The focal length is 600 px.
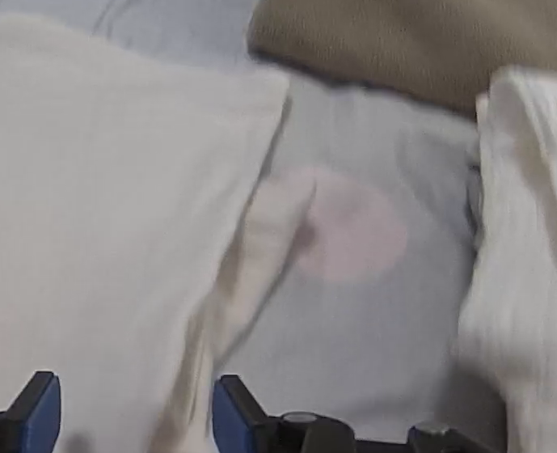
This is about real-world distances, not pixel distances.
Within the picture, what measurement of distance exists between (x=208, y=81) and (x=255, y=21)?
51 mm

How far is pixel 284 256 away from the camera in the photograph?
0.26 m

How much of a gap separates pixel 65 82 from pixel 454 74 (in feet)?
0.74

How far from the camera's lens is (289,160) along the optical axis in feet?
1.05

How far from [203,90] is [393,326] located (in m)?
0.17

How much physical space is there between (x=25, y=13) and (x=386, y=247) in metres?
0.28

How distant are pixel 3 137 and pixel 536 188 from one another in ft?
0.82

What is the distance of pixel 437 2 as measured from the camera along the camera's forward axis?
1.102ft

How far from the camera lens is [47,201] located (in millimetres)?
257

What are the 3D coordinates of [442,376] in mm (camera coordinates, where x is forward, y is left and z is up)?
(257, -75, -65)

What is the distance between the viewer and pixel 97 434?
0.658ft

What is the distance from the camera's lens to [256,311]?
259 mm

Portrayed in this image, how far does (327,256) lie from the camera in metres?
0.29

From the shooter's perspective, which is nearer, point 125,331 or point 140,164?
point 125,331

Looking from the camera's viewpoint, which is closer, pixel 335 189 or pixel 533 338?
pixel 533 338

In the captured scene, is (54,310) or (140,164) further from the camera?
(140,164)

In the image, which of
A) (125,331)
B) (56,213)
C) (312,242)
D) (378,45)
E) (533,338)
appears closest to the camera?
(533,338)

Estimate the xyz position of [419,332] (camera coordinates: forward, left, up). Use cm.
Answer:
(26.9, -6.5, -4.7)

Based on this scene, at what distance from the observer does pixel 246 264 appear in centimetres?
25.7

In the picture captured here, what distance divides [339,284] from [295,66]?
15.6cm

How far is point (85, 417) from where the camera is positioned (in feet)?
0.66

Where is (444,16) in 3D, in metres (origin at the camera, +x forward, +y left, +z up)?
(0.337, -0.103, 0.122)

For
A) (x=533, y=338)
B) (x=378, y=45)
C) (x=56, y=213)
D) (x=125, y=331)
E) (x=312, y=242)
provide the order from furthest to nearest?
(x=378, y=45), (x=312, y=242), (x=56, y=213), (x=125, y=331), (x=533, y=338)
